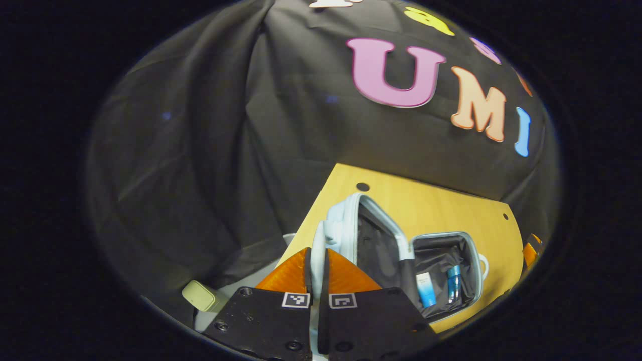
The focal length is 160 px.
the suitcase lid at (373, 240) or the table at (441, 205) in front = The suitcase lid.
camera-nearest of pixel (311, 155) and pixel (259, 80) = Pixel (259, 80).
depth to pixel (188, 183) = 40.6 centimetres.
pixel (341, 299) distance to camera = 5.8 centimetres.
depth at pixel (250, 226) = 73.7 centimetres.
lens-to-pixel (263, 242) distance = 83.6 centimetres.
